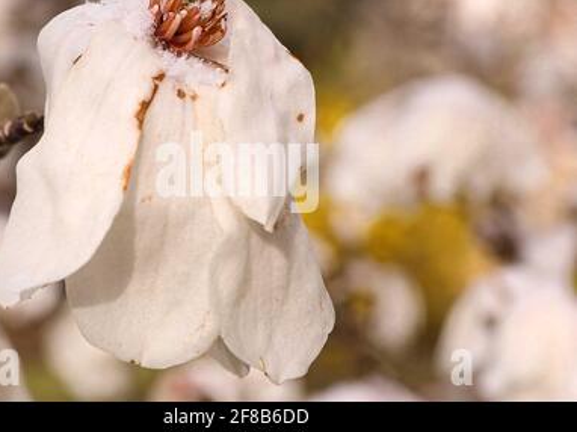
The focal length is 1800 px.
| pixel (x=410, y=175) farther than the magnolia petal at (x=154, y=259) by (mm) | 403 |
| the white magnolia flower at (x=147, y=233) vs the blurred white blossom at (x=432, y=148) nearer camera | white magnolia flower |
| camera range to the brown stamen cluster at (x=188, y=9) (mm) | 406 |
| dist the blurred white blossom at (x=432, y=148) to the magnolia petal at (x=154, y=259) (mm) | 395 |
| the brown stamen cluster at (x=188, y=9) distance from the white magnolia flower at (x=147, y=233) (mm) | 52 |
